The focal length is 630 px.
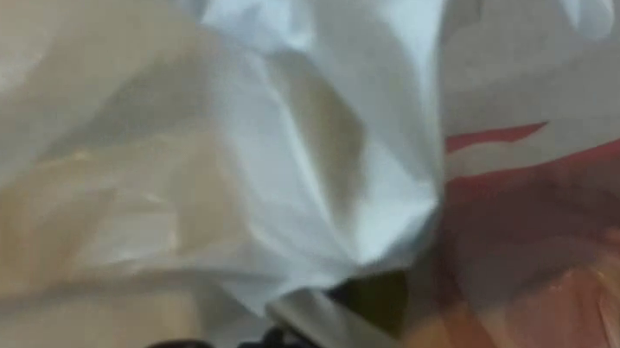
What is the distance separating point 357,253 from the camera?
0.140 metres

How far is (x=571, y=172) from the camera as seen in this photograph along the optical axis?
187 mm

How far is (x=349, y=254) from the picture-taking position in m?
0.141

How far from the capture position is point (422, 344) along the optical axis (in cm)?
18.6

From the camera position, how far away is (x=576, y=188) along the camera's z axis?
0.614 ft

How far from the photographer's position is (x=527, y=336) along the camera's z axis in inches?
7.35

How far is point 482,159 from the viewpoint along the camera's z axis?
18.9cm

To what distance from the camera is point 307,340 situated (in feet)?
0.360

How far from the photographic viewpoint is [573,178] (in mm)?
187
